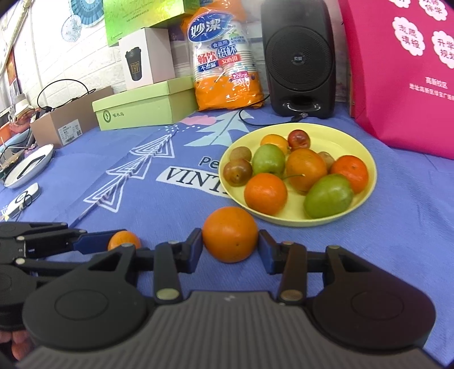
(1) In the real world, how wide is the larger orange? Tell me briefly.
Solution: 0.036 m or so.
(2) Where along the depth axis is the larger orange, counting from the camera? Tell me briefly.
Solution: Roughly 0.124 m from the viewpoint.
